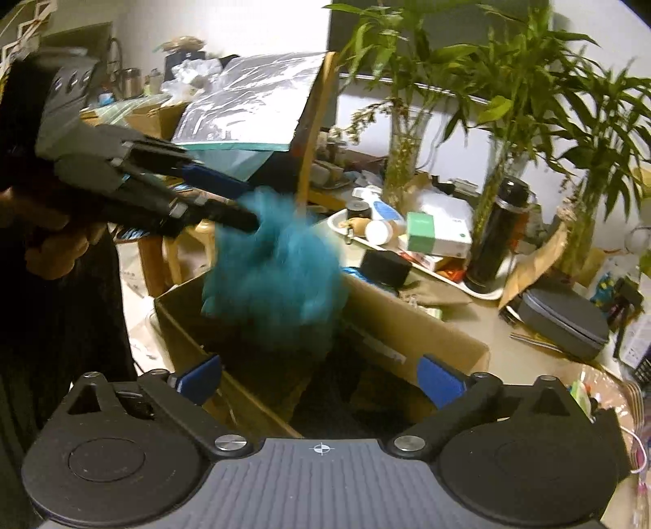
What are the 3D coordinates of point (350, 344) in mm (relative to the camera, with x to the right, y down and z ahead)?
(30, 65, 321)

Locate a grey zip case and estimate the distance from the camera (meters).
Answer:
[566, 322], 0.399 meters

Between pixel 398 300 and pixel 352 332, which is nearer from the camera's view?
pixel 398 300

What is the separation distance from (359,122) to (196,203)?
475 mm

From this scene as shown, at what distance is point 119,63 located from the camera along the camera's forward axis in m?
2.19

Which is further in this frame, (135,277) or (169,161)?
(135,277)

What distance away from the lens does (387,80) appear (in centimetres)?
103.3

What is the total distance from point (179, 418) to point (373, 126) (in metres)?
1.42

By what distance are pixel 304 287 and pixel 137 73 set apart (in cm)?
246.3

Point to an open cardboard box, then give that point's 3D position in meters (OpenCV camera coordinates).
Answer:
(407, 330), at (0.080, 0.044, 0.276)

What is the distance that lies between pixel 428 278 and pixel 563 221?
0.30 meters

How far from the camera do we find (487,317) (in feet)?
1.69

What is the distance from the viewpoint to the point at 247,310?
0.24 meters

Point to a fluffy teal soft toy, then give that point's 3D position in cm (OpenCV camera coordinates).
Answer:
(277, 269), at (-3.3, -1.0, 22.5)

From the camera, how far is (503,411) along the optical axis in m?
0.07

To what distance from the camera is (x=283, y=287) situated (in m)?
0.23

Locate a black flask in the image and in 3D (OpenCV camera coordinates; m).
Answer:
[494, 236], at (0.321, -0.086, 0.498)

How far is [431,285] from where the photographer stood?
1.721 ft

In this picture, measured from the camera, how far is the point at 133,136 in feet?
0.62

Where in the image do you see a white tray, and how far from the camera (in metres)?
[500, 281], 0.588 metres

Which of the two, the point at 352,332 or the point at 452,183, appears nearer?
the point at 352,332

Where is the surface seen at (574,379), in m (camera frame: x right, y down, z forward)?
(0.437, 0.168, 0.372)
